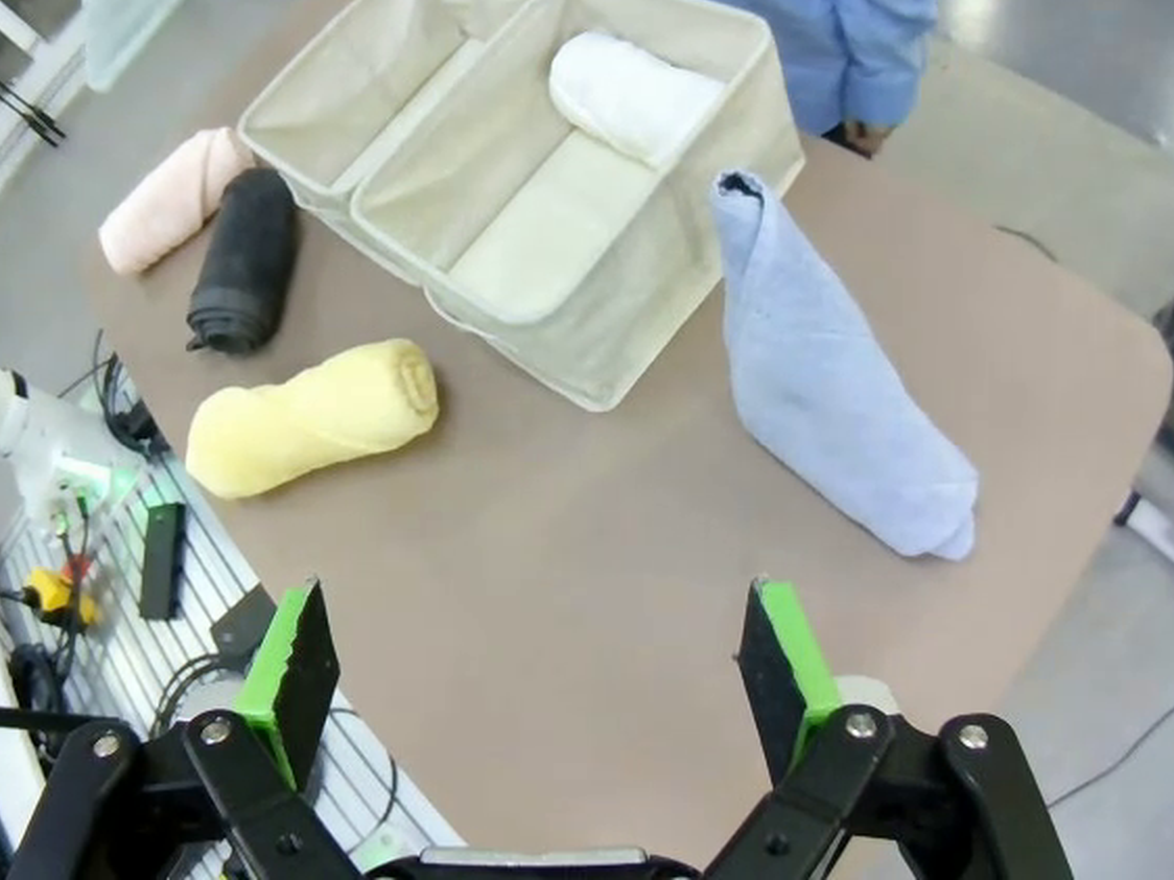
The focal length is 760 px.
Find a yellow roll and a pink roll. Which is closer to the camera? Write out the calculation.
Yellow roll: at (360, 404), depth ≈ 56.6 cm
Pink roll: at (178, 195), depth ≈ 81.8 cm
Compare the depths: 56.6 < 81.8
Closer: yellow roll
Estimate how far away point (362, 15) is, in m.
0.70
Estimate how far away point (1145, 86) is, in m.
1.31
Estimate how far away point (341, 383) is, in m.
0.57
